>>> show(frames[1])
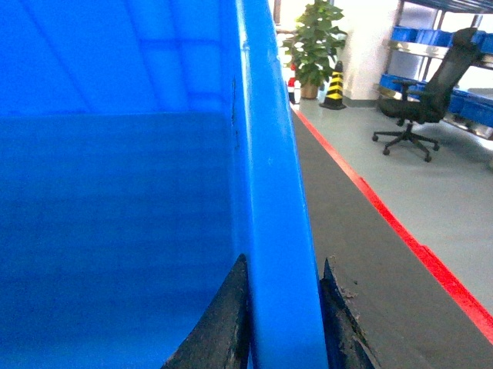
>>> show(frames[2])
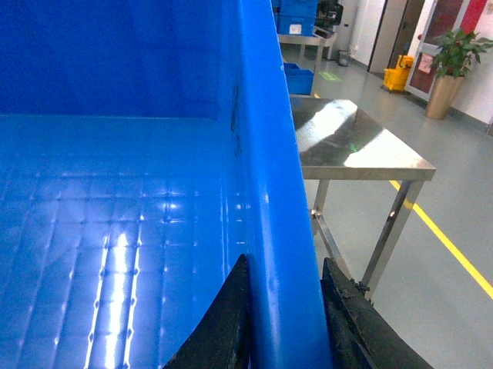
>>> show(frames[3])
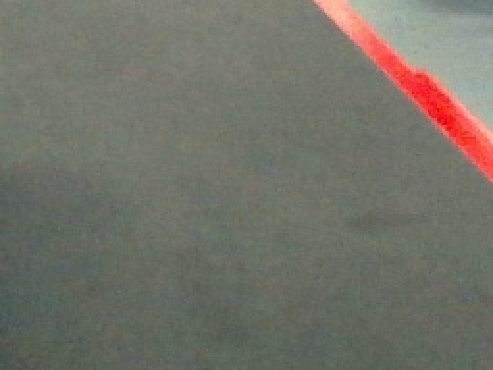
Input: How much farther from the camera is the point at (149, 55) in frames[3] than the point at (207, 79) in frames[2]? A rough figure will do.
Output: 435 millimeters
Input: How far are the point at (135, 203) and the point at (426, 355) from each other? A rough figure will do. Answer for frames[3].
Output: roughly 200 millimeters
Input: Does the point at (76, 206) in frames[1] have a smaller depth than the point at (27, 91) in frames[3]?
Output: yes
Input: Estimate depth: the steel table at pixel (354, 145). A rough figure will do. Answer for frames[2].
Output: roughly 894 millimeters
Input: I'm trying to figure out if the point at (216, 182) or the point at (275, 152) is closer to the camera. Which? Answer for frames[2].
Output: the point at (275, 152)
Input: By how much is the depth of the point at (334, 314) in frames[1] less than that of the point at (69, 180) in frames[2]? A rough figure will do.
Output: 175 millimeters
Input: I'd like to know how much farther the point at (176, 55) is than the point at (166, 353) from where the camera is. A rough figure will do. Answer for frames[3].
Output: roughly 294 millimeters
